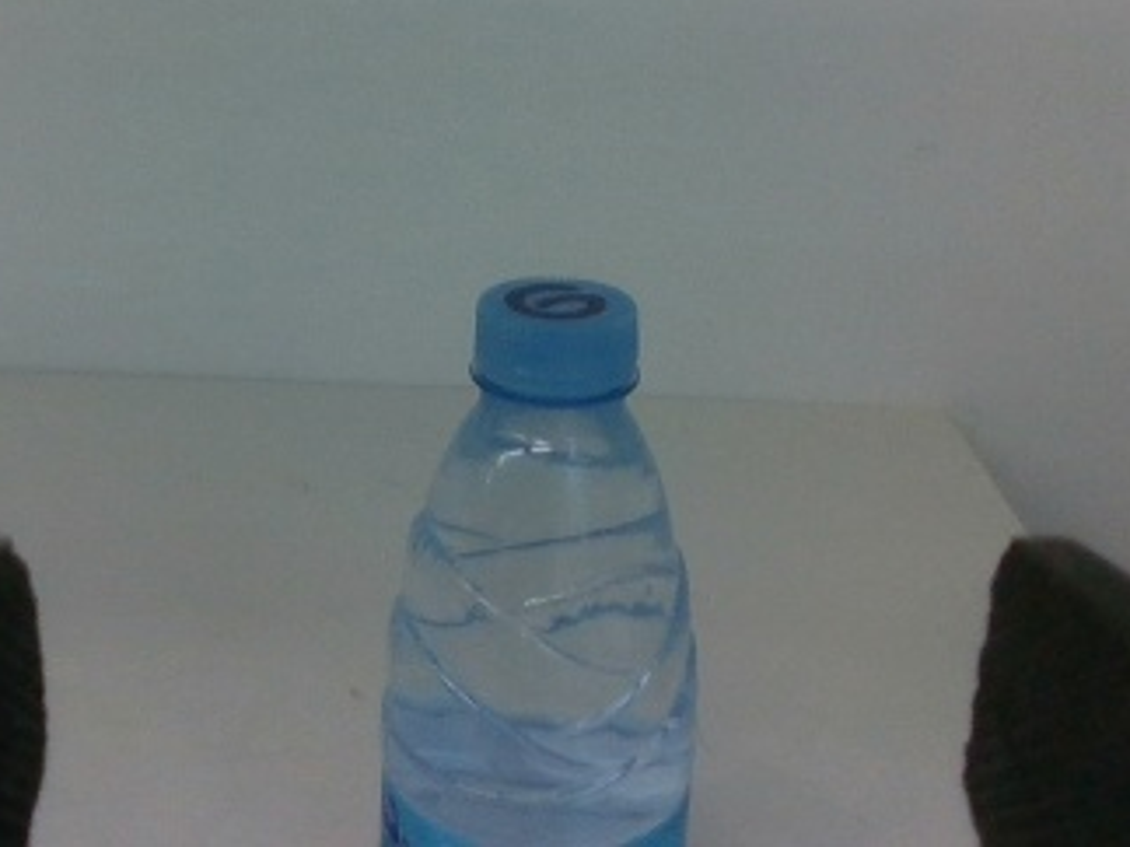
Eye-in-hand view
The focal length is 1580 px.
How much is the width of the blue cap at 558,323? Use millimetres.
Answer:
From the image, the width of the blue cap at 558,323 is estimated at 30 millimetres.
